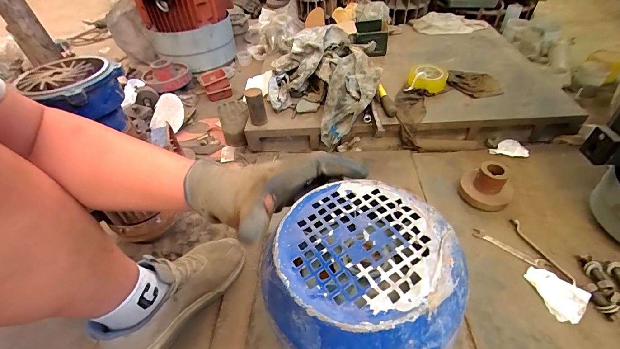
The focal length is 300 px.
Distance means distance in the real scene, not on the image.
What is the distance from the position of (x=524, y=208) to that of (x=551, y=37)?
2.876 feet

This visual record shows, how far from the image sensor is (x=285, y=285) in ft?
0.706

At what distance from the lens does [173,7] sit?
3.870 feet

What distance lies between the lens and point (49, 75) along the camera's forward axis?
53.6 centimetres

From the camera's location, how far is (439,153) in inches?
35.27

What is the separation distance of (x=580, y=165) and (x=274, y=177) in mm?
942

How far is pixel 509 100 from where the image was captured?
3.018 ft

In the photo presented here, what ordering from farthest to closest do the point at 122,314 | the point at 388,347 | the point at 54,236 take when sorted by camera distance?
the point at 122,314
the point at 54,236
the point at 388,347

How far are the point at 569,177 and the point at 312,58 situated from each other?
793mm

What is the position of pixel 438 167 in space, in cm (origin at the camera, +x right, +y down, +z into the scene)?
(36.3, -2.1, 85.8)

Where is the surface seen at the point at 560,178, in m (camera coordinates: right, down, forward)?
(0.666, 0.011, 0.807)

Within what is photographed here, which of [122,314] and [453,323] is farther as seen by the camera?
[122,314]

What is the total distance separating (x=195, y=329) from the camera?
60.6cm

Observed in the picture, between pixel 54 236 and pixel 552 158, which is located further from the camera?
pixel 552 158

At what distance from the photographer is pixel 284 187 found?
32.8 cm

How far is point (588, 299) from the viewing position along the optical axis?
1.860 ft

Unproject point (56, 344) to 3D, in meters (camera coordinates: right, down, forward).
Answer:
(-0.493, 0.330, 0.591)

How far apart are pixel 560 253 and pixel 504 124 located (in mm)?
387

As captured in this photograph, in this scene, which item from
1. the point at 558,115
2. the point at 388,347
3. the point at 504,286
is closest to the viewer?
the point at 388,347

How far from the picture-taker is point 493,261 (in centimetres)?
65.1

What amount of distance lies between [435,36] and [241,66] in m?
0.868

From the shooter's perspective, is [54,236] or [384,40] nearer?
[54,236]

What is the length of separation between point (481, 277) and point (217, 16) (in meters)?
1.370
